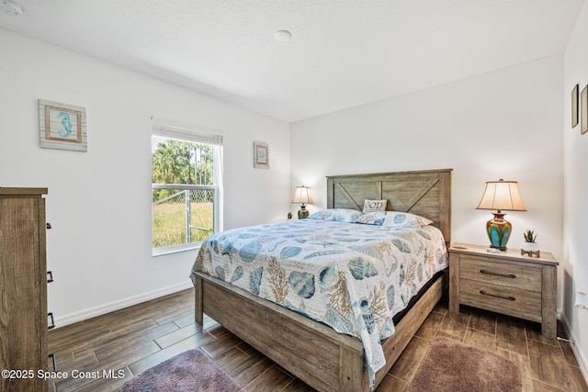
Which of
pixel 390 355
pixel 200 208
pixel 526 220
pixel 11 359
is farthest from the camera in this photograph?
pixel 200 208

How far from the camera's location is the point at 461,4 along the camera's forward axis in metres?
1.76

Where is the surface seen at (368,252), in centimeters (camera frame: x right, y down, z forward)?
(51, 38, 167)

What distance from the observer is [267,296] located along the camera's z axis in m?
1.72

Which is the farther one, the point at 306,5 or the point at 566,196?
the point at 566,196

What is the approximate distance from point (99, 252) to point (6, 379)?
63.6 inches

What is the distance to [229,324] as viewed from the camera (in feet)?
6.64

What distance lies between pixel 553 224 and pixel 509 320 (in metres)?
1.04

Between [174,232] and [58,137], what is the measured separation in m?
1.51

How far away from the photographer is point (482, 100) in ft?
9.20

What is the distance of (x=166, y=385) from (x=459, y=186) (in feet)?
11.0

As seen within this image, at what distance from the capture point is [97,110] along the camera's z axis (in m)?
2.51

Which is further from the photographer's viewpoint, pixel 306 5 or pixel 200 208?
pixel 200 208

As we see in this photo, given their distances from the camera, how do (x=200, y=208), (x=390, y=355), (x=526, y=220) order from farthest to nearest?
1. (x=200, y=208)
2. (x=526, y=220)
3. (x=390, y=355)

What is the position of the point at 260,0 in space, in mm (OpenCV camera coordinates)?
(-234, -1367, 1734)

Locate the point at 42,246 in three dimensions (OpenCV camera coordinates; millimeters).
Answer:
(-1218, 245, 1203)

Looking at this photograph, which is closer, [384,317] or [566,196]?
[384,317]

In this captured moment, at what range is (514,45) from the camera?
2273mm

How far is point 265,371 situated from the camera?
1702 millimetres

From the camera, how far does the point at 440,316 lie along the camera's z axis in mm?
2475

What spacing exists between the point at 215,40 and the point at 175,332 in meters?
2.59

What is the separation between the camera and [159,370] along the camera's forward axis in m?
1.70

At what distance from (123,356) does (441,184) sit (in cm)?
357
